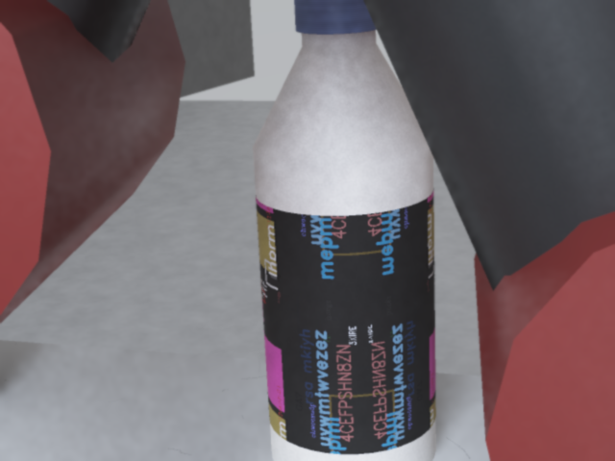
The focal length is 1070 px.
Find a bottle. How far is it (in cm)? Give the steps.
Position in the image: (346, 251)
Opposite edges: (257, 231), (433, 229)
Apparent size = sqrt((433 - 257)^2 + (231 - 229)^2) = 176 px
Actual size: about 6.3 cm
Distance = focal length * actual size / apparent size = 1070 * 6.3 / 176 = 38.3 cm
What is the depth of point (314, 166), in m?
0.36
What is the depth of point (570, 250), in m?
0.21
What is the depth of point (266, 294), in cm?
38.9
